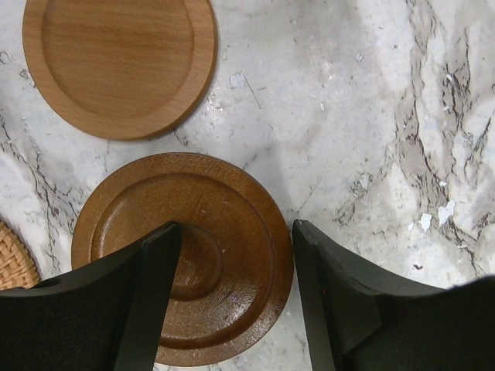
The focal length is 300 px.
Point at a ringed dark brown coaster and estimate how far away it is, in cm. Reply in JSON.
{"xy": [233, 282], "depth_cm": 14.8}
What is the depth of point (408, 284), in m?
0.070
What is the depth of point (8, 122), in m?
0.150
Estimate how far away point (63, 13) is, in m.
0.137
